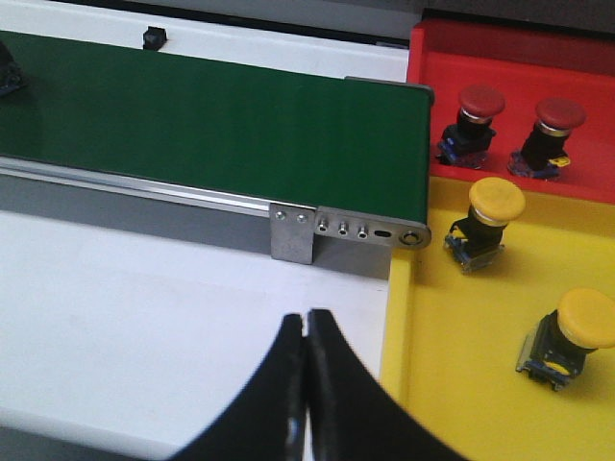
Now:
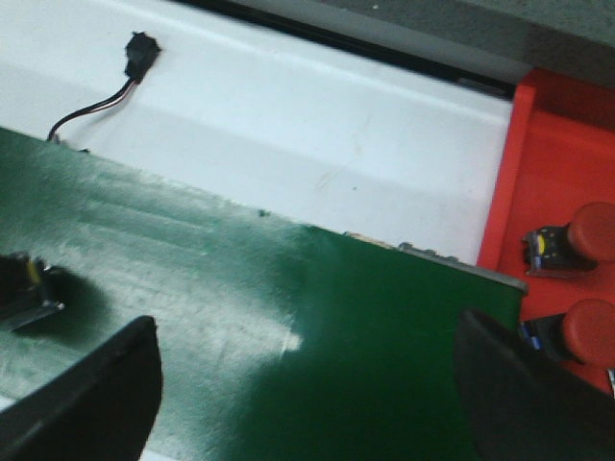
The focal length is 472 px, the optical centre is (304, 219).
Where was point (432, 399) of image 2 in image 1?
[381, 139]
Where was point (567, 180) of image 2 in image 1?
[458, 81]
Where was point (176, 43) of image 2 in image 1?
[178, 36]
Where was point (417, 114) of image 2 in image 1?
[351, 60]
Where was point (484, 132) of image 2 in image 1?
[398, 65]
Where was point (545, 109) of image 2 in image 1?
[436, 49]
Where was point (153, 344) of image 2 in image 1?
on the gripper
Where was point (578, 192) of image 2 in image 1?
[467, 86]
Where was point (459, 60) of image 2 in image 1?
[373, 26]
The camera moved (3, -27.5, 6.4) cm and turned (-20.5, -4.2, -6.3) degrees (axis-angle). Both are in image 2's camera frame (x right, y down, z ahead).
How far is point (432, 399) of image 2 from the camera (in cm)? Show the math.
Match in image 1: (381, 139)
Lens distortion: small
Without the rotation = (381, 139) rotated by (20.5, 4.2, 6.3) degrees = (450, -45)
Disparity in y = -45 - 399 = -444 px
Pixels from centre = -45 - 219 = -264 px
Depth = (focal length · move down - pixels from centre · move ahead) / disparity = (472 · (-27.5) - (-264) · 6.4) / (-444) = (-12980 - (-1689.6)) / (-444) = -11290.4 / (-444) = 25.4 cm
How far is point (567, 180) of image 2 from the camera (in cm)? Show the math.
Match in image 1: (458, 81)
Lens distortion: small
Without the rotation = (458, 81) rotated by (20.5, 4.2, 6.3) degrees = (560, -116)
Disparity in y = -116 - 180 = -296 px
Pixels from centre = -116 - 219 = -335 px
Depth = (focal length · move down - pixels from centre · move ahead) / disparity = (472 · (-27.5) - (-335) · 6.4) / (-296) = (-12980 - (-2144)) / (-296) = -10836 / (-296) = 36.6 cm
